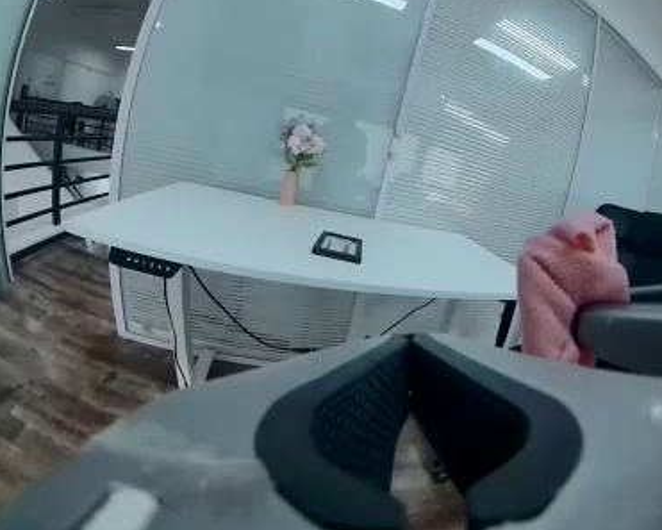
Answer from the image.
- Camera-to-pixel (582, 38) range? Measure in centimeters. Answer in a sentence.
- It's 72.8 cm away.
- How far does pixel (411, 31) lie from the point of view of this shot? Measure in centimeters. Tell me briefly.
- 79.0 cm.
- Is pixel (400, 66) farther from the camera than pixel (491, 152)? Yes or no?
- No
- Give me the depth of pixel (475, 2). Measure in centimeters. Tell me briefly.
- Around 71.0 cm.
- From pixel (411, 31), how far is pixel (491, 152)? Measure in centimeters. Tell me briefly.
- Somewhere around 66.2 cm.
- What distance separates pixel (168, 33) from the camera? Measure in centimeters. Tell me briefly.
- About 77.6 cm from the camera.
